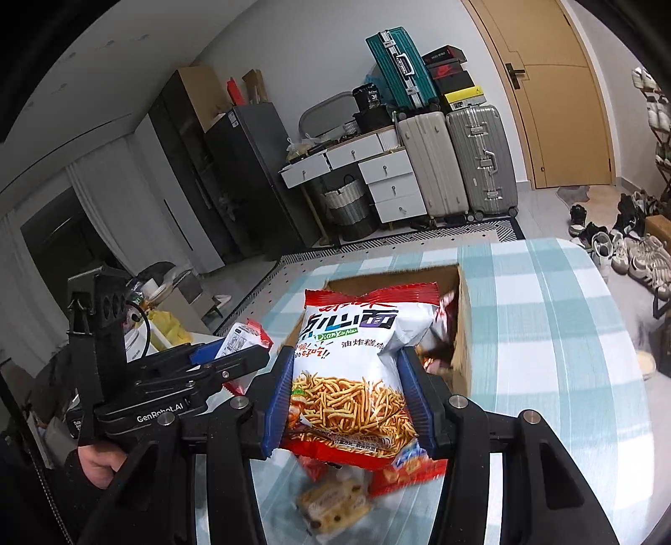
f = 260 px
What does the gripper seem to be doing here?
Holding a snack bag by a box
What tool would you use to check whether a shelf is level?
A spirit level
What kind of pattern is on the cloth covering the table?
Blue and white checks
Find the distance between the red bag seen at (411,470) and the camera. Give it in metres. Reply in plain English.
The red bag seen at (411,470) is at a depth of 0.18m.
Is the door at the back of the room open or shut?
Shut
